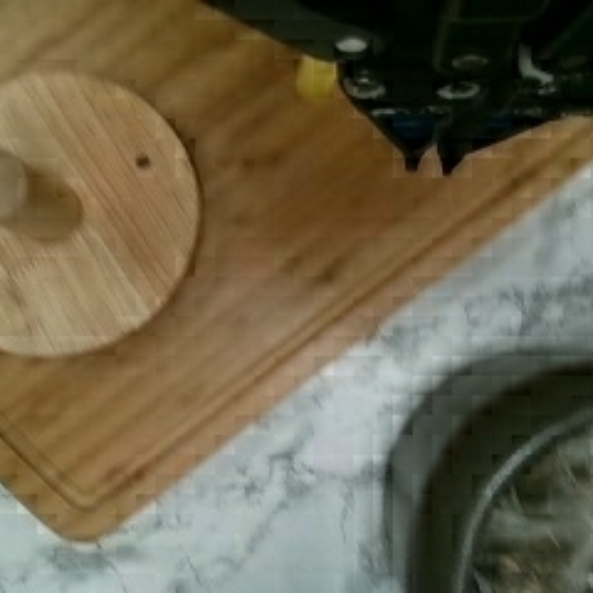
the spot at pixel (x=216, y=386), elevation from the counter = 19 millimeters.
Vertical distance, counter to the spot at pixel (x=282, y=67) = 16 millimeters.
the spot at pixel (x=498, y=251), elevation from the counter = 0 millimeters.
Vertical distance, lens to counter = 404 millimeters.
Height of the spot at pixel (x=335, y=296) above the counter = 17 millimeters.
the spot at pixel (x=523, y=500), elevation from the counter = 143 millimeters.
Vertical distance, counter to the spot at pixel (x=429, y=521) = 133 millimeters.
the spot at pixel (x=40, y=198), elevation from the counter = 93 millimeters.
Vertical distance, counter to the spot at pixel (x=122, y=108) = 42 millimeters.
